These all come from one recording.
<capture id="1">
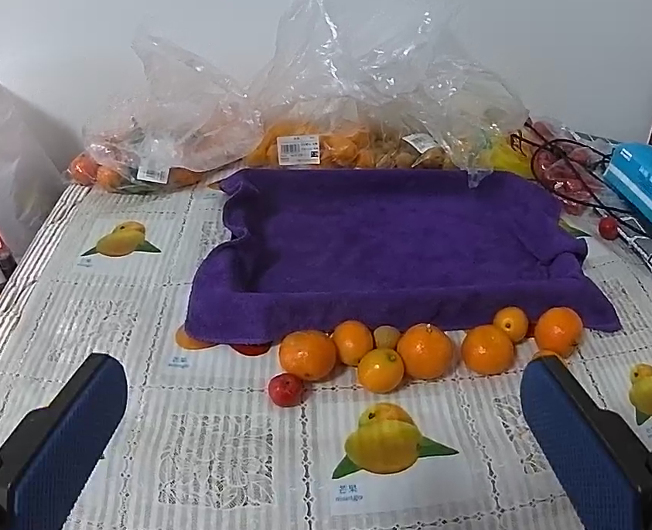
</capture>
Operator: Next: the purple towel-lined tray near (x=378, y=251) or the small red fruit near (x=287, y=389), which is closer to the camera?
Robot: small red fruit
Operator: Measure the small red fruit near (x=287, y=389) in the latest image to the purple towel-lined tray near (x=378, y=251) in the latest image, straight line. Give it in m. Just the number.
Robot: 0.194
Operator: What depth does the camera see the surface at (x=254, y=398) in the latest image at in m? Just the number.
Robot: 0.345
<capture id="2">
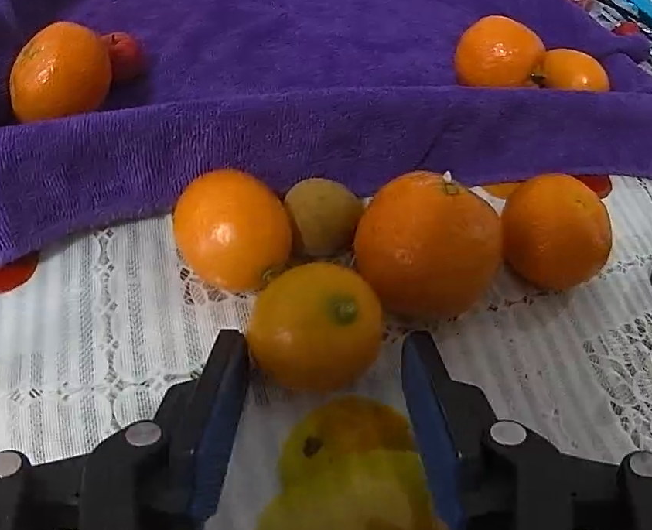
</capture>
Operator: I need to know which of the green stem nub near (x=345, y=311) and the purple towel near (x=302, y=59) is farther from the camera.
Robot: purple towel
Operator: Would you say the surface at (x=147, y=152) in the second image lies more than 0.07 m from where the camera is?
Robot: Yes
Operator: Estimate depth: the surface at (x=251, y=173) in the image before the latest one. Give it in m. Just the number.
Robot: 0.525
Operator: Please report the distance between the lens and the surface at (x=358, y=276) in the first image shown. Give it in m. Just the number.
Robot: 0.445
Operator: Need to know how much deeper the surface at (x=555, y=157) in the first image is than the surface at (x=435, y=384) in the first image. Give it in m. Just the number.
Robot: 0.225
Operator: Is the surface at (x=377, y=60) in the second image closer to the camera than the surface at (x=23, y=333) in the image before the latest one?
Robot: Yes
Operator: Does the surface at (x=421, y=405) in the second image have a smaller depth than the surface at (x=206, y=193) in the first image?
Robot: Yes
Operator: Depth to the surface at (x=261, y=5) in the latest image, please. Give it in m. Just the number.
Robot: 0.231
